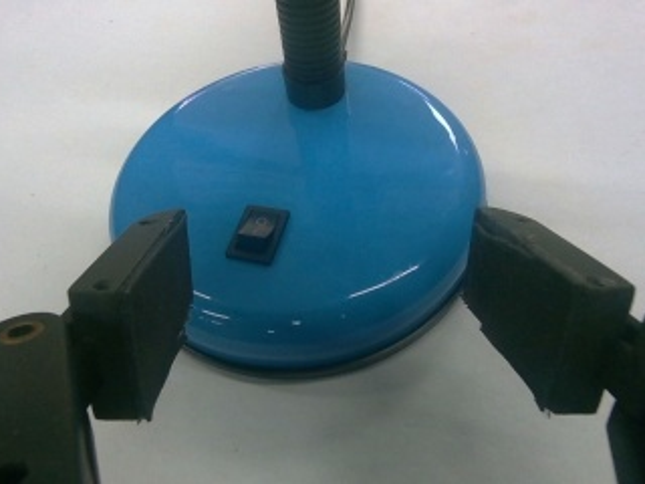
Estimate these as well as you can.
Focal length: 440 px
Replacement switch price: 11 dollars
What's the camera's distance to point (7, 283) in cm?
16.5

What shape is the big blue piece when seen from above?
It is round, like a disc.

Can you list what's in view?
A blue lamp base, a black switch, a ribbed black neck, a cord and two gripper fingers.

Is the black rocker switch located at (261, 230) further away from the camera than point (75, 136)?
No

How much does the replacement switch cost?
11 dollars

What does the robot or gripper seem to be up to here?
The open gripper seems to be reaching toward a switch, perhaps to press it.

